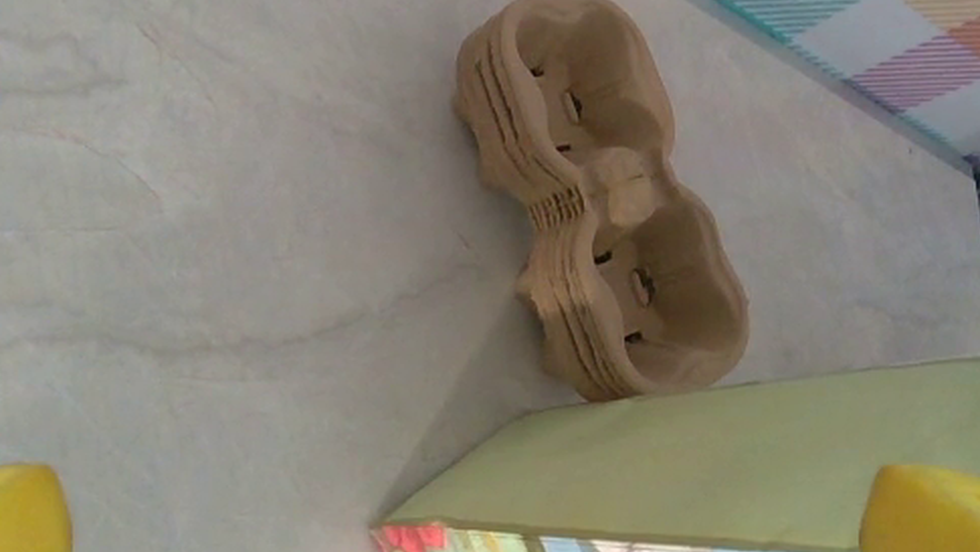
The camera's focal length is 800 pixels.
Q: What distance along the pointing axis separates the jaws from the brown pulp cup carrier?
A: Estimated 29.2 cm.
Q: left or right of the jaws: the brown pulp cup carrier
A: I'm going with right.
